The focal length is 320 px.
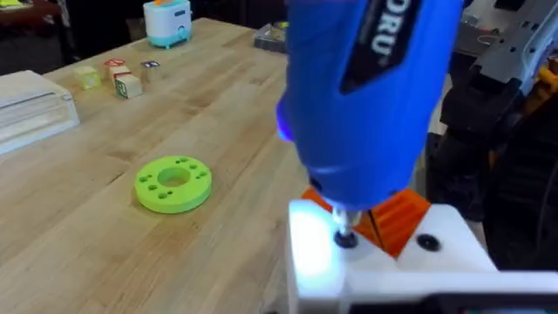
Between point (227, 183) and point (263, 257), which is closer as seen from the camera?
point (263, 257)

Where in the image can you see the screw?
(348,240)

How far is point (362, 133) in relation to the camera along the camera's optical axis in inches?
3.05

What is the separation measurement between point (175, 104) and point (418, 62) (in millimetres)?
542

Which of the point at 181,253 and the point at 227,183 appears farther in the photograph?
the point at 227,183

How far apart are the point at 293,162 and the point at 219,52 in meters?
0.452

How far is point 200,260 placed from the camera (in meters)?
0.320

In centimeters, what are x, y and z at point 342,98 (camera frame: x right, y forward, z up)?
(1.5, 7.4, 1.4)

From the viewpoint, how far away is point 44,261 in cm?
30.0

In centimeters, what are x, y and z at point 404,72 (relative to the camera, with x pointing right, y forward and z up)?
(2.8, 7.0, 1.9)

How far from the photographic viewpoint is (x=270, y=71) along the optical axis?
0.736m

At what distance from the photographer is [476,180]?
456 millimetres

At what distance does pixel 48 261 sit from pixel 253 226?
201 millimetres

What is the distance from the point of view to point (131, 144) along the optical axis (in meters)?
0.457

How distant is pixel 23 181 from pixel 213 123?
26.2 cm

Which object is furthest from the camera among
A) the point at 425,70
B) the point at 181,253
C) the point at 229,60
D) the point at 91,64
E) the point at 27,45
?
the point at 27,45

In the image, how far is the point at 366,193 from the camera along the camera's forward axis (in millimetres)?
92

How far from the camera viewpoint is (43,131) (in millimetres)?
443
